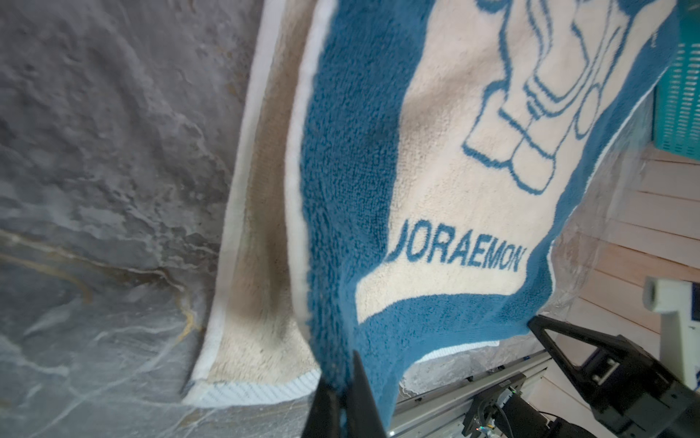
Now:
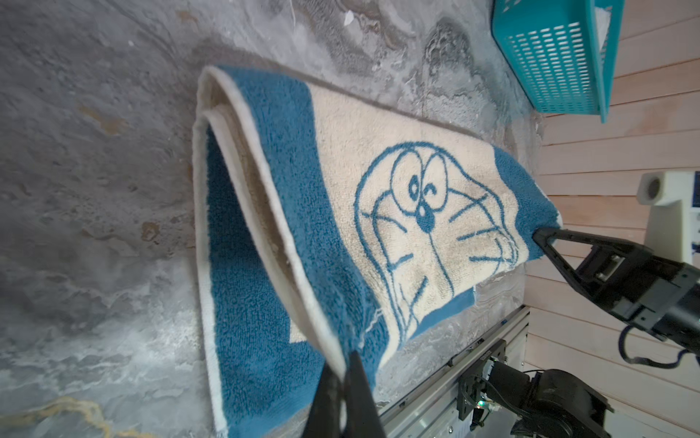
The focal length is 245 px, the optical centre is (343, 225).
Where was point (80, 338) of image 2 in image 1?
[192, 209]
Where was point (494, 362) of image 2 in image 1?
[512, 394]
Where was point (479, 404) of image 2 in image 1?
[480, 427]
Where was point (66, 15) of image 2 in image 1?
out of view
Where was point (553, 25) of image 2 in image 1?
out of view
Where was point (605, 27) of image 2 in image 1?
out of view
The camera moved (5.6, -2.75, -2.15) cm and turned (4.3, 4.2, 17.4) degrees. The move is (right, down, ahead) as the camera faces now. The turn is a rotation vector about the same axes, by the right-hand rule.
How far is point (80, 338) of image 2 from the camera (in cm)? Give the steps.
Same point in image 1: (192, 209)
Lens distortion: small, but non-square pixels can throw off triangulation
Estimated depth ≈ 10.8 cm
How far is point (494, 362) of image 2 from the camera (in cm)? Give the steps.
Same point in image 1: (512, 394)
Lens distortion: small, but non-square pixels can throw off triangulation
Estimated depth ≈ 43.8 cm
